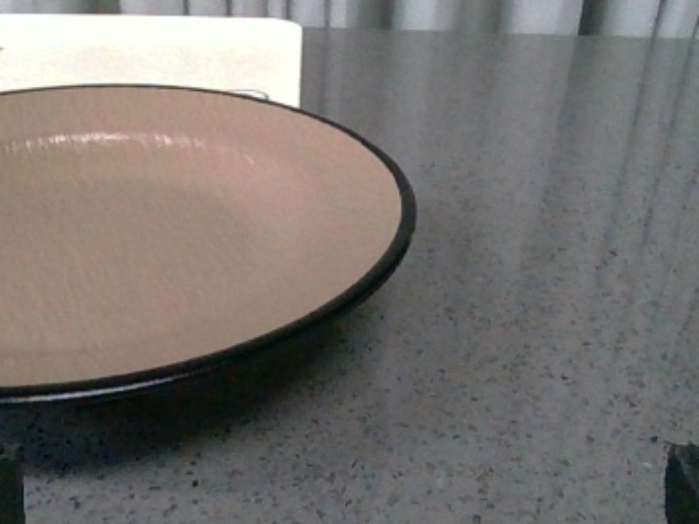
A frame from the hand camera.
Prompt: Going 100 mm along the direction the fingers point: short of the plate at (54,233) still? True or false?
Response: true

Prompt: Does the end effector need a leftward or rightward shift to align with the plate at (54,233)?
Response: left

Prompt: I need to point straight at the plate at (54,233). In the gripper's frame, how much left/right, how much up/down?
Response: 89 mm left, 64 mm down

